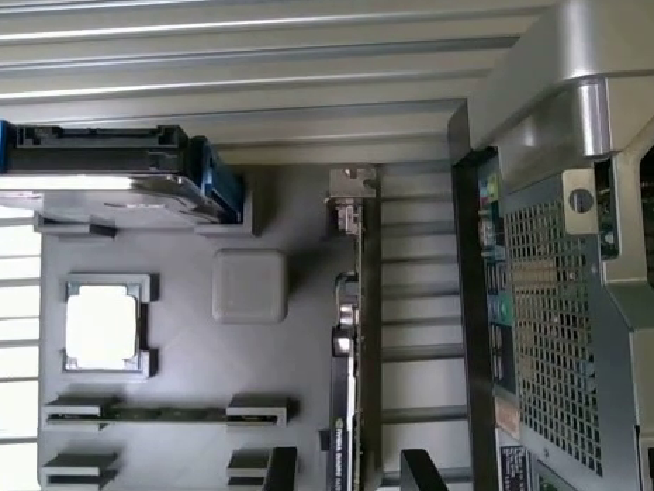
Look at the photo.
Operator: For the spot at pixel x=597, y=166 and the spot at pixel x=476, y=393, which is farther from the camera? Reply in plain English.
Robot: the spot at pixel x=476, y=393
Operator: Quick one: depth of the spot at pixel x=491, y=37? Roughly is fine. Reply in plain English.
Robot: 37 cm.
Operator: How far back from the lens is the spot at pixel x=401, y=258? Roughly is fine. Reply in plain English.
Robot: The spot at pixel x=401, y=258 sits about 36 cm away.
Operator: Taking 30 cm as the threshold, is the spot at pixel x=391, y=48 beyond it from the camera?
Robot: Yes
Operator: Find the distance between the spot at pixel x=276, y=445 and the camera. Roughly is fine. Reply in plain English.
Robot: Looks like 34 cm.
